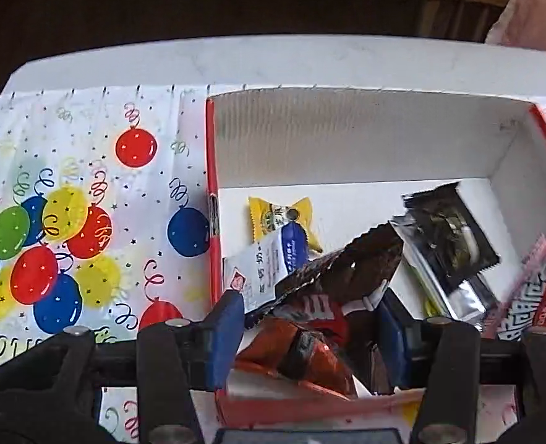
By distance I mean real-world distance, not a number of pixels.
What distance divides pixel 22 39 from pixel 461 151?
1.867 metres

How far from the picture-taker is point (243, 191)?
1.326 ft

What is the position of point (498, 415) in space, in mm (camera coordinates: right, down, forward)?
(170, 153, 304)

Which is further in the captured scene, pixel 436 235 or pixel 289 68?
pixel 289 68

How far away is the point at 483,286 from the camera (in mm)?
329

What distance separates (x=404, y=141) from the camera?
0.380 m

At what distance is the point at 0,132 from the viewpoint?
425mm

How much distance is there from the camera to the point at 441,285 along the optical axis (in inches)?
13.15

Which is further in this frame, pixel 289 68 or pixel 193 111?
pixel 289 68

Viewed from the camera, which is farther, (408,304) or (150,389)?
(408,304)

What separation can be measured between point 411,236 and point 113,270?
239 millimetres

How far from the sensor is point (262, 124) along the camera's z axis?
348 millimetres

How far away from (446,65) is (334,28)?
52.19 inches

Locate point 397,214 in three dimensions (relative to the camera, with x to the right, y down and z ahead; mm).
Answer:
(111, -6, 403)

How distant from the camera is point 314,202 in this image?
40.3 centimetres

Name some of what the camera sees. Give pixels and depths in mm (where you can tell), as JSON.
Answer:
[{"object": "balloon-print cloth", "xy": [66, 211], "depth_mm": 381}, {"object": "box", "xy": [375, 124], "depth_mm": 361}, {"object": "dark foil packet", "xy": [449, 236], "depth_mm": 330}, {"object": "yellow candy", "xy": [279, 214]}, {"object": "blue-and-white packet", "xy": [270, 261], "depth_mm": 315}, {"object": "orange wrapper", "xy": [295, 353]}]

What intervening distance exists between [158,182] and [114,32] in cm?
153.1

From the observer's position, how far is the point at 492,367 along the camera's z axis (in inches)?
3.58
